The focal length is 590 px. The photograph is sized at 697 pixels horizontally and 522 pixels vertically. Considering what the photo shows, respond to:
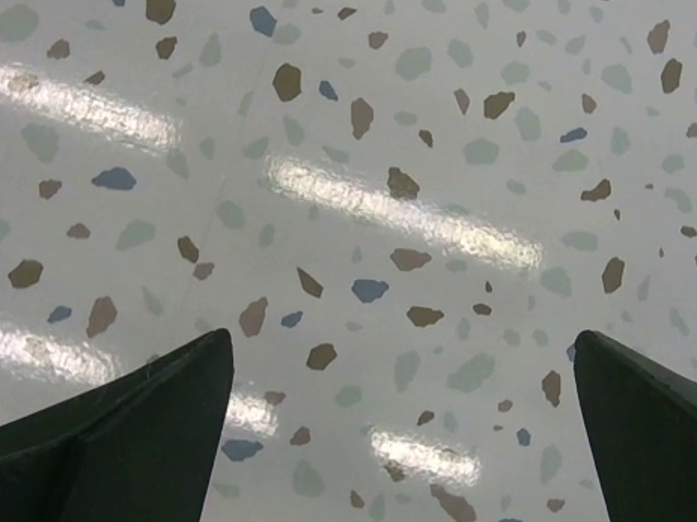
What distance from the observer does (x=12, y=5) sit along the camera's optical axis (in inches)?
11.69

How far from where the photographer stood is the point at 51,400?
29.5cm

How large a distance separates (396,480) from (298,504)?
5.1 centimetres

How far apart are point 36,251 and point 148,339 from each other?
0.066 m

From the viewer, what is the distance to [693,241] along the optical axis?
1.052ft

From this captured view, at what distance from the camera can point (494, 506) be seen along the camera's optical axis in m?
0.310

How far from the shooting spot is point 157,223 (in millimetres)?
300

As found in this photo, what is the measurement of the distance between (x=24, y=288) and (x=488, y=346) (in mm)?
231

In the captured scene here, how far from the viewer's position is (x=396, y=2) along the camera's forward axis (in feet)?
1.018

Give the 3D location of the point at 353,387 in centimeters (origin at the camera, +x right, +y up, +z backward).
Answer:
(0.3, -6.5, -30.6)

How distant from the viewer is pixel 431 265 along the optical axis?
310 mm

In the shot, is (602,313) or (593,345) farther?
(602,313)

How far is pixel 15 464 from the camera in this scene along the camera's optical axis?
0.072 m

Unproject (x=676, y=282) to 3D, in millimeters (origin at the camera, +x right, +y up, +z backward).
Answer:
(187, -12, -320)

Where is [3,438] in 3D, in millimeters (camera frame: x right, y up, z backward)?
(-48, -25, -86)

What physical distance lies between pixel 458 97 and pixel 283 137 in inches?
3.71

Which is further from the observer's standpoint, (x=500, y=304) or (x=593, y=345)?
(x=500, y=304)

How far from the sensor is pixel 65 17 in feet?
0.980

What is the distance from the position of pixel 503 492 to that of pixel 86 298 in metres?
0.235

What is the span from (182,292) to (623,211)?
239mm

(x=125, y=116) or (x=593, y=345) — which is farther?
(x=125, y=116)
